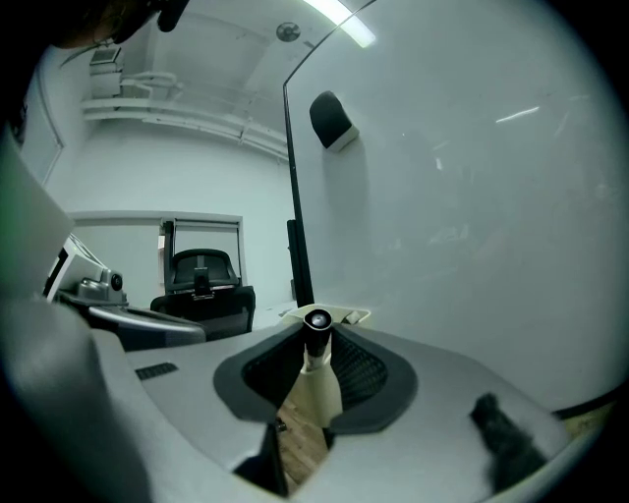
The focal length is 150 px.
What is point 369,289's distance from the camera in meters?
0.172

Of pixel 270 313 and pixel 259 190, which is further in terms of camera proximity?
pixel 259 190

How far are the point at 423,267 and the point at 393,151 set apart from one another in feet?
0.425

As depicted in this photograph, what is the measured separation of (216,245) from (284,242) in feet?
2.699

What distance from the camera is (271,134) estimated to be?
61.10 inches

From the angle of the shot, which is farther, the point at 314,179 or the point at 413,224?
the point at 314,179

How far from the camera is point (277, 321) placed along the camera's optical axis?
3.055 feet

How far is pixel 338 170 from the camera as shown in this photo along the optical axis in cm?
20.0

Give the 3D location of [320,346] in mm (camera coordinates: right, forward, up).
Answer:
(3, 97, -69)

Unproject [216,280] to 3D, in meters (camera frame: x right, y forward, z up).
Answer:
(-0.464, 0.605, -0.134)

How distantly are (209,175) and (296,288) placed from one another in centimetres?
186.7

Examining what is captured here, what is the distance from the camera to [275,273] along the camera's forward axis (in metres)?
1.751

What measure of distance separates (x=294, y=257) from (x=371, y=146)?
22.0cm

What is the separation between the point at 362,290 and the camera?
0.179m

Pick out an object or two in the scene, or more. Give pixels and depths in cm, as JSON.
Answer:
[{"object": "whiteboard marker", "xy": [318, 385], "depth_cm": 10.2}, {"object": "cream tray", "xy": [363, 319], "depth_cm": 15.2}]

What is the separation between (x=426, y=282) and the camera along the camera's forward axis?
123mm

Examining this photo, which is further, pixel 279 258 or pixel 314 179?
pixel 279 258

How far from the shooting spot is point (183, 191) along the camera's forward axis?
116.9 cm
